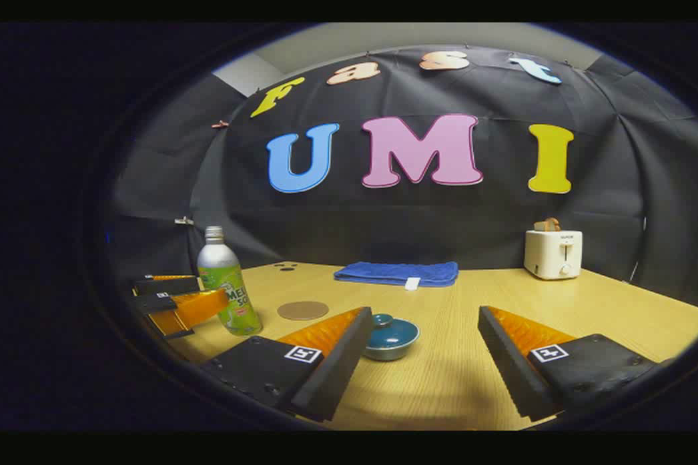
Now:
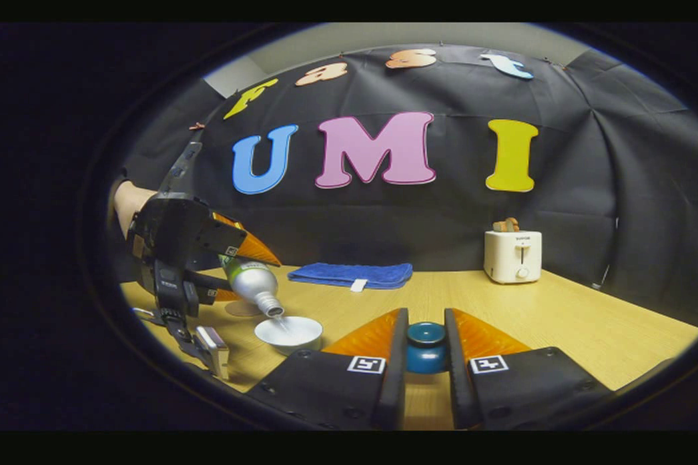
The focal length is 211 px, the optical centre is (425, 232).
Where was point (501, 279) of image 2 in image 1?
[546, 276]
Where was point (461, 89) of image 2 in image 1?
[500, 93]
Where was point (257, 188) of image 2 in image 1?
[297, 187]
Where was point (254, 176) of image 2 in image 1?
[294, 175]
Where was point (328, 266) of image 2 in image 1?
[373, 265]
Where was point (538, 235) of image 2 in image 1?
[579, 234]
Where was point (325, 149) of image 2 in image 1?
[372, 148]
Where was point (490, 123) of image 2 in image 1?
[530, 127]
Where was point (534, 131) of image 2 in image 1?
[570, 135]
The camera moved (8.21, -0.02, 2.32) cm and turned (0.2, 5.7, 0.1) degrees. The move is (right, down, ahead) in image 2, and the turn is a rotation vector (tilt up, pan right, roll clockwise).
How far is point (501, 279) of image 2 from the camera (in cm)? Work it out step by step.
Same point in image 1: (546, 276)
Lens distortion: too large to triangulate
Estimated depth ~ 52.2 cm
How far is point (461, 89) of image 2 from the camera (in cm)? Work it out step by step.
Same point in image 1: (500, 93)
Lens distortion: too large to triangulate
Estimated depth ~ 55.4 cm
